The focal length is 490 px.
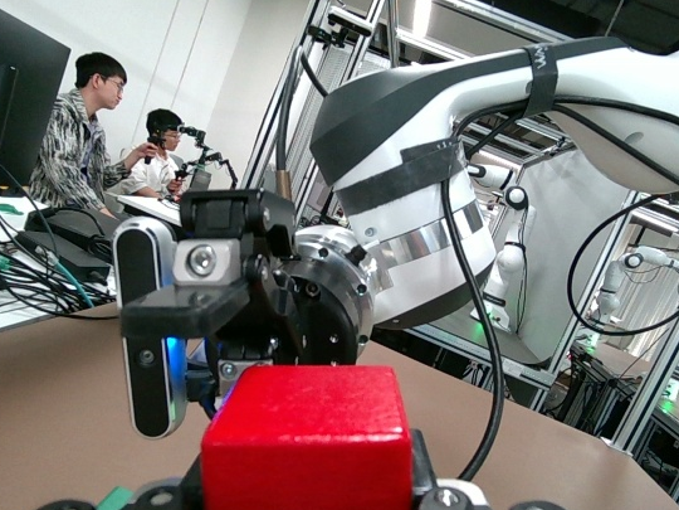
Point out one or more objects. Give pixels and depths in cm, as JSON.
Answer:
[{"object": "block", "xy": [306, 465], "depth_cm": 11.0}]

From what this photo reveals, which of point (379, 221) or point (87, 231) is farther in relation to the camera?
point (87, 231)

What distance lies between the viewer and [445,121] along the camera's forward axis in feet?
1.116

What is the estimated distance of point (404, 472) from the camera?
11.2cm

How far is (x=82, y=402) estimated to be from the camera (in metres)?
0.567

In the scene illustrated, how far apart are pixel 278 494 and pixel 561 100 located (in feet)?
1.137

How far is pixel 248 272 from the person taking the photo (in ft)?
0.647

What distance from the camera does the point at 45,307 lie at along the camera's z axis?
767mm

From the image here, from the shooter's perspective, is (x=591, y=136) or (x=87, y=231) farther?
(x=87, y=231)

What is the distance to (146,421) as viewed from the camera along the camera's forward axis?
0.271m

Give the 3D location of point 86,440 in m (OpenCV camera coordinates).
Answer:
(-0.266, 0.195, 0.507)

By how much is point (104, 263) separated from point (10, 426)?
1.811 ft

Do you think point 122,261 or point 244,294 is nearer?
point 244,294

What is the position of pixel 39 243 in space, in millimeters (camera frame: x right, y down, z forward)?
(-571, -21, 932)

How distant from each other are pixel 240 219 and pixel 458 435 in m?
0.848

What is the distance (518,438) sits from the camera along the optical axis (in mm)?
1033

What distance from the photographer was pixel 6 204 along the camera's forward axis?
1181mm

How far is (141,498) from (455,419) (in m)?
0.974
